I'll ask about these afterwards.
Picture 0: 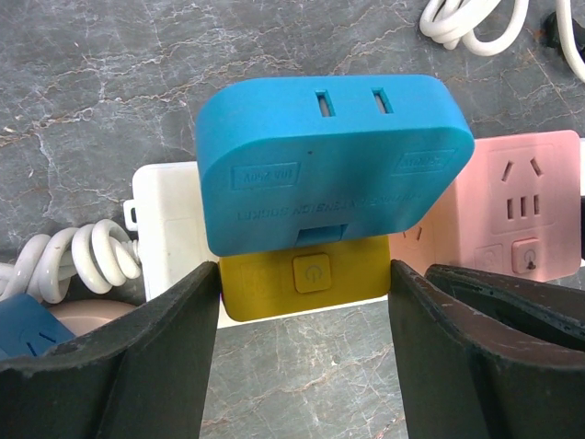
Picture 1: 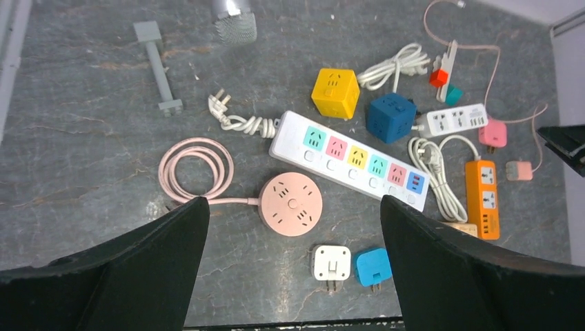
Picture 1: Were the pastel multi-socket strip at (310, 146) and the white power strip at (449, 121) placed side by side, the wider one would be the pastel multi-socket strip.
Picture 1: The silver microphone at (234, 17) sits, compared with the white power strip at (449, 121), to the left in the photo.
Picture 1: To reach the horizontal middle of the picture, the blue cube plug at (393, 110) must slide left.
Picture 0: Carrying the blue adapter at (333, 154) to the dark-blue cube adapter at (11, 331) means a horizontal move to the left in the frame.
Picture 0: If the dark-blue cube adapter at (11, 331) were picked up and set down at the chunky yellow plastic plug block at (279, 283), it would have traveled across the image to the right.
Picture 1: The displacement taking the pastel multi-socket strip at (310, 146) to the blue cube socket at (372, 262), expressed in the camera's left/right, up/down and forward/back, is 10.9 centimeters right, 19.8 centimeters down and 2.4 centimeters forward.
